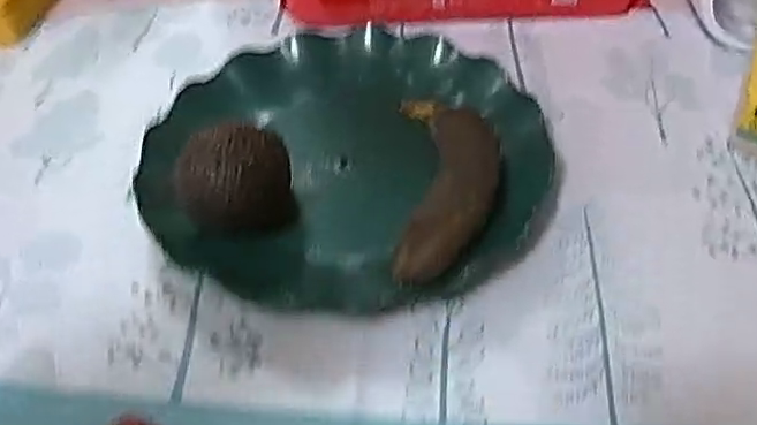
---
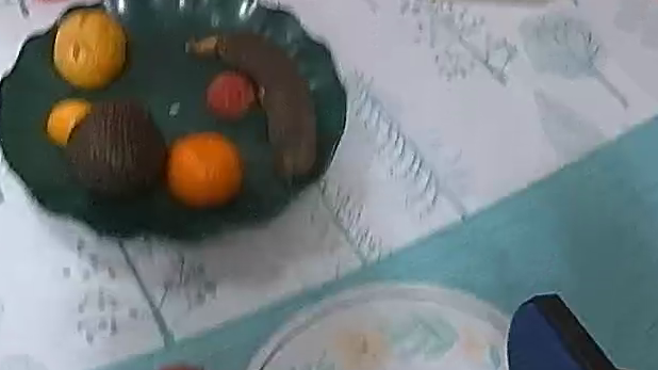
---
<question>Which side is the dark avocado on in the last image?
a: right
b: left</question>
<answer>b: left</answer>
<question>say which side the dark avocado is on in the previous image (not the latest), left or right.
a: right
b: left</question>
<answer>b: left</answer>
